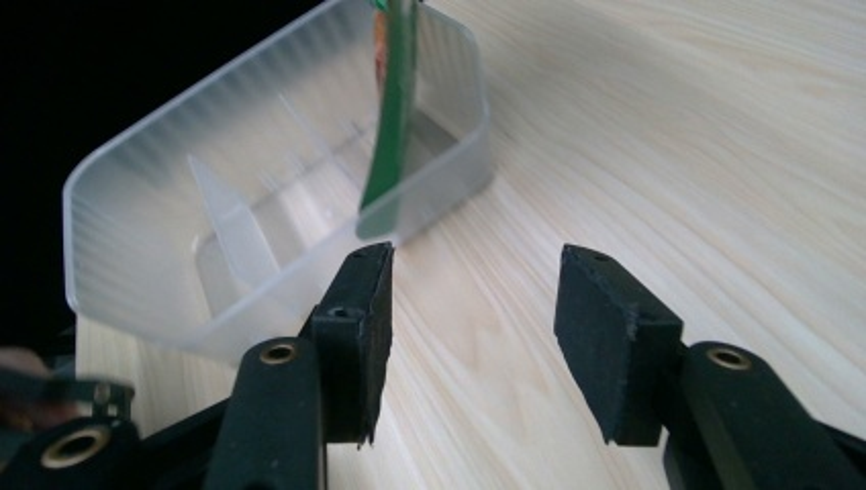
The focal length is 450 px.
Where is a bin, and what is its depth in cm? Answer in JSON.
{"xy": [131, 223], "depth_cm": 29.5}
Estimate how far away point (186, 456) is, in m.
0.062
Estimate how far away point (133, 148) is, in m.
0.287
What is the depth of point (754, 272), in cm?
21.3
